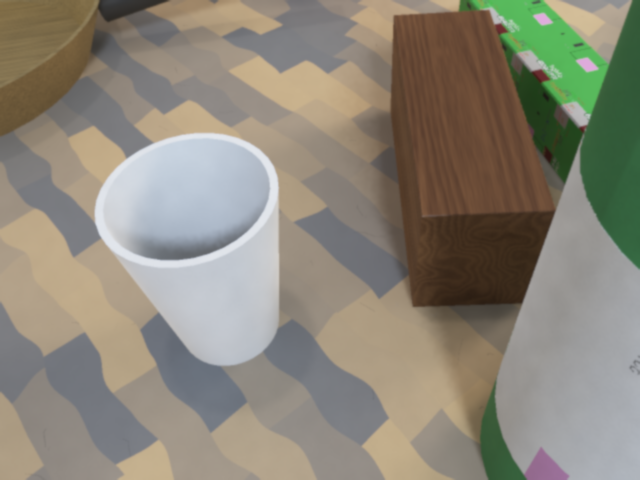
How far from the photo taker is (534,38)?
36.3 centimetres

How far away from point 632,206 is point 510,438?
0.119m

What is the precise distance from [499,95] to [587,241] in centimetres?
17.5

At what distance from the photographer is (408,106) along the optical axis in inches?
11.25

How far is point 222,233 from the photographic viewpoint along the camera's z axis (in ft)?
0.927

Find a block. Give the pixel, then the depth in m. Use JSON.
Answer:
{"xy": [464, 163], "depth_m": 0.259}

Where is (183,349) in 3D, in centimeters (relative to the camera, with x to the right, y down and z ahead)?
(-6.5, 5.2, 28.8)

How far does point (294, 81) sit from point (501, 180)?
0.207 m

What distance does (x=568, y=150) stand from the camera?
0.326m

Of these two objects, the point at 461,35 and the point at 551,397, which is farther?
the point at 461,35

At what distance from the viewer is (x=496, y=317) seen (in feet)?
0.945

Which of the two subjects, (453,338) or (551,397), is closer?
(551,397)

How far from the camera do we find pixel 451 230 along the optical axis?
0.817 ft

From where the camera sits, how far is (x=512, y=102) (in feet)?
0.928

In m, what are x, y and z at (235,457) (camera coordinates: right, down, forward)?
(-0.036, 0.092, 0.253)

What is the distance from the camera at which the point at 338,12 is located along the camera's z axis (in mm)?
468

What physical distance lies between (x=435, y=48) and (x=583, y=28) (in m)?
0.184

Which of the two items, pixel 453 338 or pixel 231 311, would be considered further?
pixel 453 338
